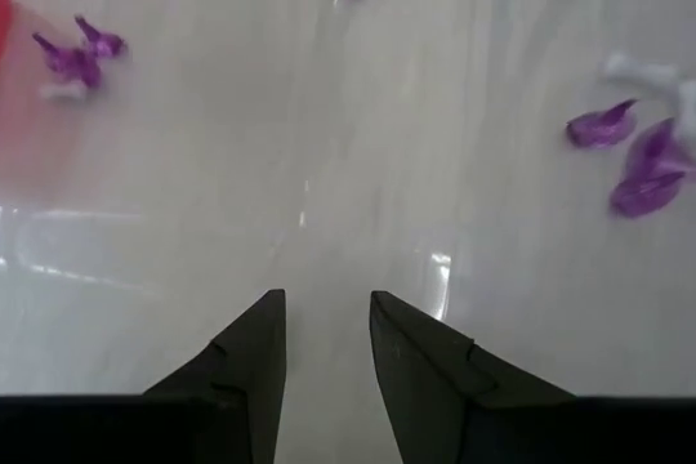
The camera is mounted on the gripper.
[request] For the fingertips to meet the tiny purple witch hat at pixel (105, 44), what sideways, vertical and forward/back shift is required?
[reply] left by 10.9 centimeters, then up by 7.6 centimeters, then forward by 14.3 centimeters
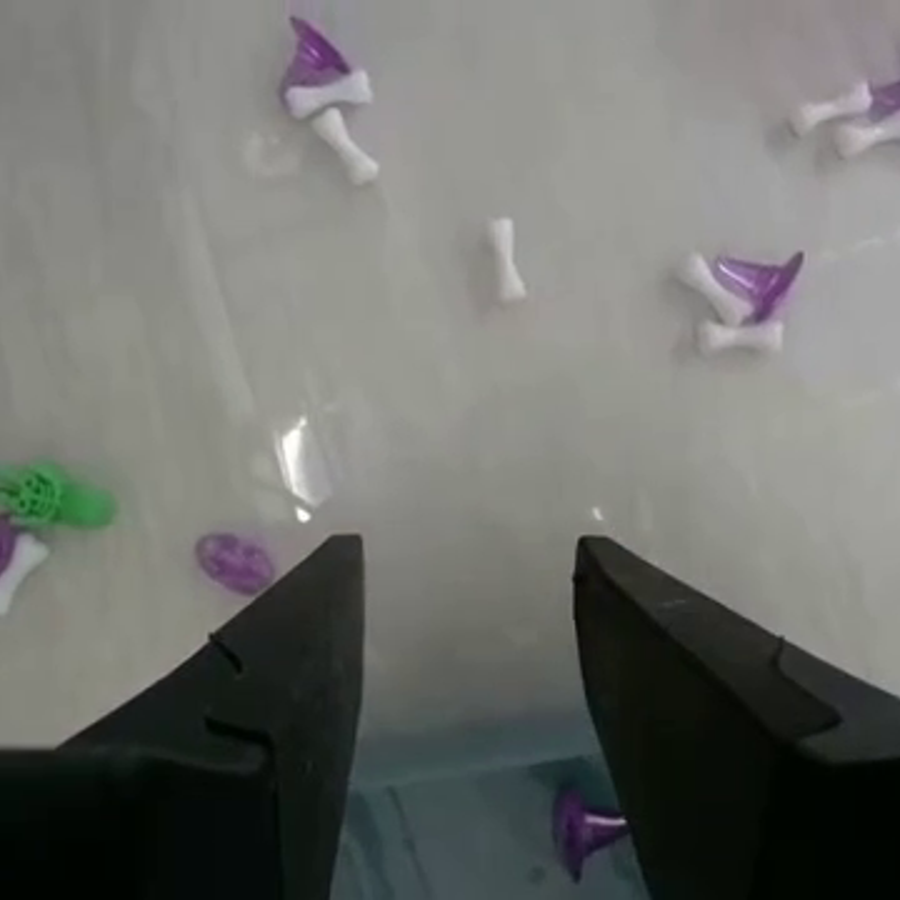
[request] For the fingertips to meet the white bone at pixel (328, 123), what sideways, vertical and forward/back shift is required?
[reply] left by 3.6 centimeters, then up by 6.0 centimeters, then forward by 16.4 centimeters
